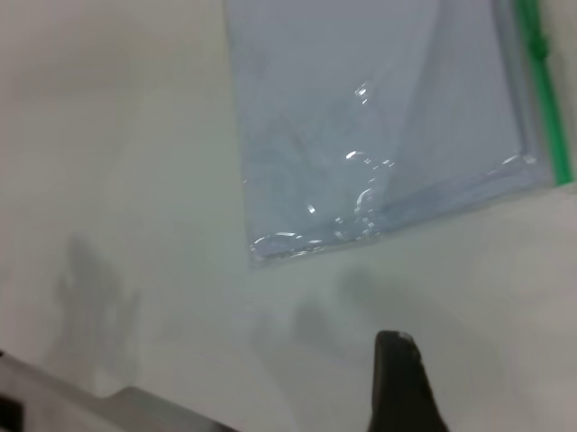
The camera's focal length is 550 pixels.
**The bag seen at [379, 127] — depth? I need it in cm. Answer in a sentence.**
Measured from the camera, the bag seen at [379, 127] is 35.1 cm away.

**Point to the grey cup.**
This photo doesn't show any grey cup.

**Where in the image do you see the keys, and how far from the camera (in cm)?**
I can't find the keys in this picture.

**Estimate the real-world distance between pixel [148, 340] and pixel [489, 69]. I need it in cm. Tell me briefly.**
Between pixel [148, 340] and pixel [489, 69], the distance is 35.2 cm.

**How far away from the viewer does pixel [224, 48] sit? I need it in cm. Tell me briefly.**
Along the camera's viewing axis, pixel [224, 48] is 44.7 cm out.

